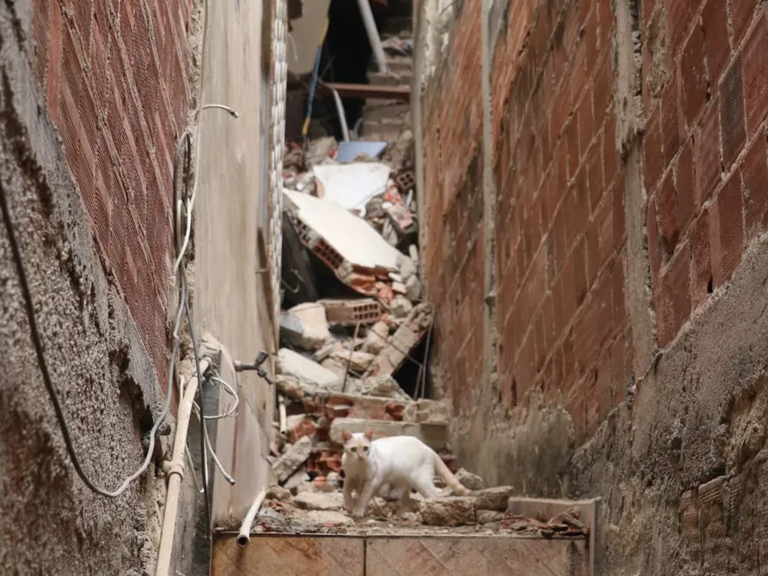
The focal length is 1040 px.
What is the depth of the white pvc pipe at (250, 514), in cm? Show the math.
Opposite edges: (263, 487), (240, 546)
Actual size: about 20.1 cm
Size in the image = sqrt((263 - 240)^2 + (546 - 487)^2) = 63 px
Depth = focal length * actual size / size in the image = 1040 * 20.1 / 63 = 331.8 cm
